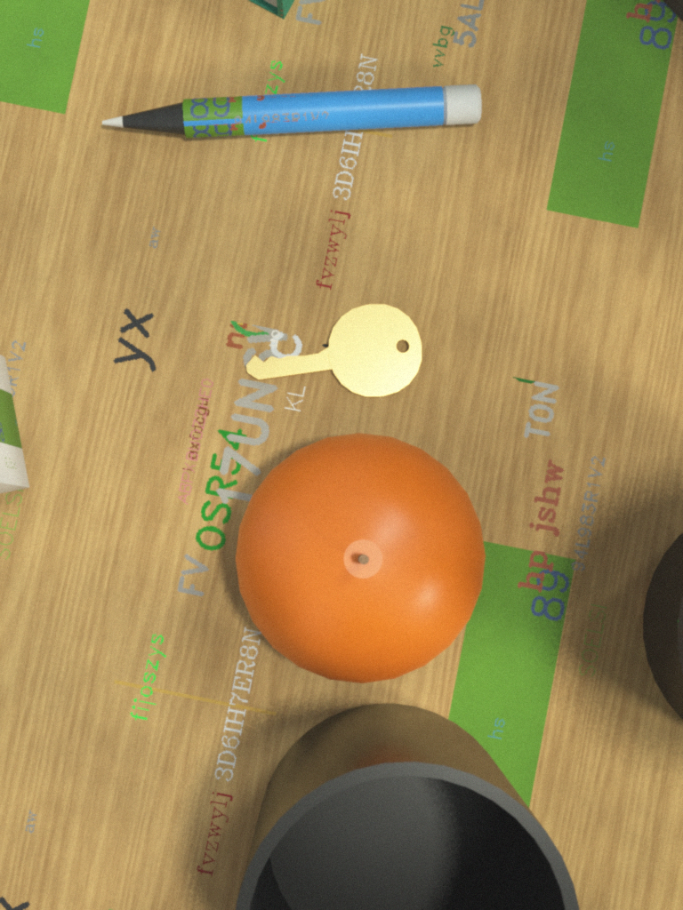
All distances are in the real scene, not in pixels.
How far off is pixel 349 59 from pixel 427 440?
0.118 meters

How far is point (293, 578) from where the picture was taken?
33.8cm

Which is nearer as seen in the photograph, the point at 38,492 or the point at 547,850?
the point at 547,850

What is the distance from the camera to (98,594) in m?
0.395

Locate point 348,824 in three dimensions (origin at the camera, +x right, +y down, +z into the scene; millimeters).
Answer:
(2, 107, 388)

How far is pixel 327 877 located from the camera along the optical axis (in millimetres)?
387

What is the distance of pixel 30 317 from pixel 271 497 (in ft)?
0.343

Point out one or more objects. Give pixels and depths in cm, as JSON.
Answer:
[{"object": "key", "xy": [357, 354], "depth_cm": 39.7}]

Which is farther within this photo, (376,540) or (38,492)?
(38,492)

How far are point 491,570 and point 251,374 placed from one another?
92 mm

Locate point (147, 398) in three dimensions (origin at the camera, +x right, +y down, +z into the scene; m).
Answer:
(-0.058, -0.017, 0.399)

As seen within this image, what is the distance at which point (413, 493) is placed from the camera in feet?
1.119

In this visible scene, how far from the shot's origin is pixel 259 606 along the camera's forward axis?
349 mm

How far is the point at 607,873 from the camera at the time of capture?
15.41 inches

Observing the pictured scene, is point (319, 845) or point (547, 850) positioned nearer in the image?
point (547, 850)

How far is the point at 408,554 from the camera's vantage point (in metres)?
0.336

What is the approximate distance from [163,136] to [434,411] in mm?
116

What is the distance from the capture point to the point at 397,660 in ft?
1.132
